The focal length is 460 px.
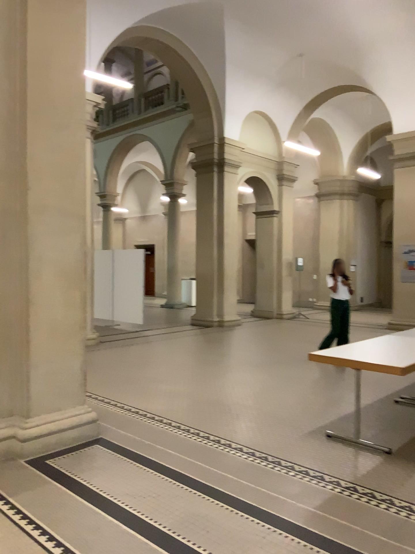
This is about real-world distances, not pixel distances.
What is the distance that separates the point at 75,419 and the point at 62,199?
1879 mm

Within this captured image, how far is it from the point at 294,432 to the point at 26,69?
3.86 meters

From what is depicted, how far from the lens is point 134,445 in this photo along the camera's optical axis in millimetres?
3857

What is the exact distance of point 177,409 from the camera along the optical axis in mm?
4688

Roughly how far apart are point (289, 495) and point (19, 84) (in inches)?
147

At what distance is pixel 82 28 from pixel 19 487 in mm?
3691

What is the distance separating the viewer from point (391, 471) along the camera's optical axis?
3.38m

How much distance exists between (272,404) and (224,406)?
51 cm

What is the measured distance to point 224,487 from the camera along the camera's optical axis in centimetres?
317

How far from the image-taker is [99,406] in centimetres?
465

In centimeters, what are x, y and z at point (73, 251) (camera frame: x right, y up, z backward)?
(-116, 21, -396)

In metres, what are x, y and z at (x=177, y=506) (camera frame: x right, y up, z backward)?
(-0.20, -1.45, -2.90)

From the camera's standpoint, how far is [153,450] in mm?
3777

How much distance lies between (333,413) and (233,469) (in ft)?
5.21

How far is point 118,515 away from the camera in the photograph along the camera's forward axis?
280cm

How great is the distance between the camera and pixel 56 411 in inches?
154

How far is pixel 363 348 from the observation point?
4.56 meters

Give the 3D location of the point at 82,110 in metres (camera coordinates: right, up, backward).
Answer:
(-1.10, 1.44, -4.03)
